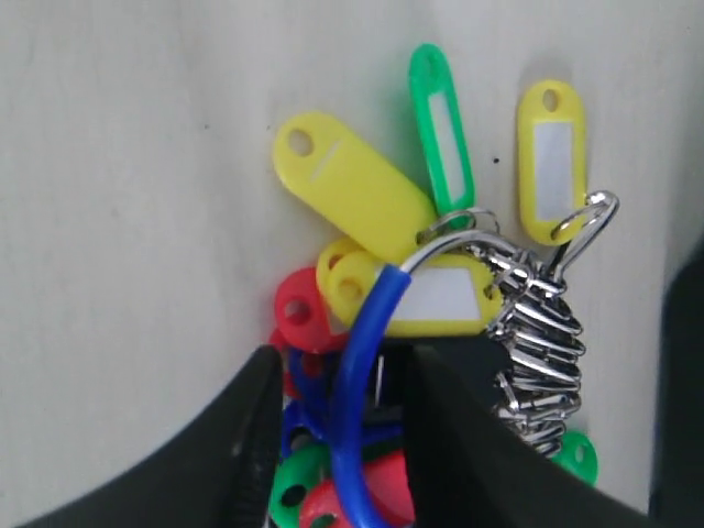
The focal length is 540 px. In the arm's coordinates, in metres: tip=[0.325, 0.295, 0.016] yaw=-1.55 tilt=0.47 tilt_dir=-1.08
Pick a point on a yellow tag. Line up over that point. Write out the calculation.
Yellow tag: pixel (326, 165)
Spot straight below the gripper: (347, 386)
Gap right in the picture ~ 0.001 m
Gap up in the picture ~ 0.048 m
Picture right, in the arm's axes = (cos(yaw), sin(yaw)) = (cos(-1.55), sin(-1.55)) = (0.021, -1.000)
Picture up, in the arm's axes = (-sin(yaw), cos(yaw)) = (1.000, 0.021)
Move = gap right * picture right + gap up * picture up = 0.001 * (0.021, -1.000) + 0.048 * (1.000, 0.021) = (0.048, 0.000) m
New position = tip + move = (0.325, 0.295) + (0.048, 0.000) = (0.373, 0.295) m
Length of the move = sqrt(0.048**2 + 0.000**2) = 0.048 m
Already lined up (within 0.02 m)? 0.048 >= 0.02, so no
